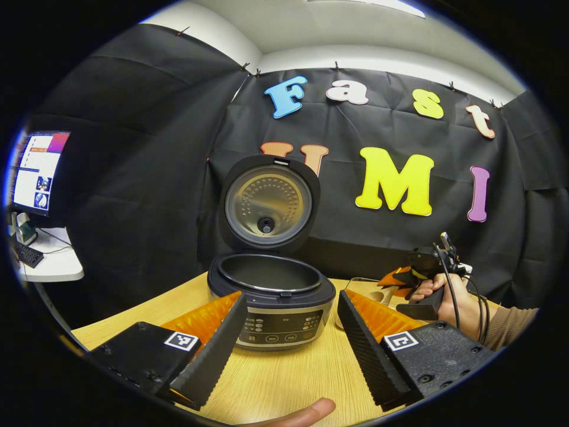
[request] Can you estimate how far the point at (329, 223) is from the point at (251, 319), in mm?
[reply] Roughly 579 mm.
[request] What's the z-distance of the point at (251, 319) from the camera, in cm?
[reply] Roughly 19.7 cm.
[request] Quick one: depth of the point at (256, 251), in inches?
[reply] Roughly 16.0 in.
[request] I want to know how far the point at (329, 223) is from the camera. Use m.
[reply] Roughly 0.723 m.
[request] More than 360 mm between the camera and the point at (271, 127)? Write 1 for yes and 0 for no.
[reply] 1
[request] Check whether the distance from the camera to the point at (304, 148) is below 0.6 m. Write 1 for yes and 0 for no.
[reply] 0
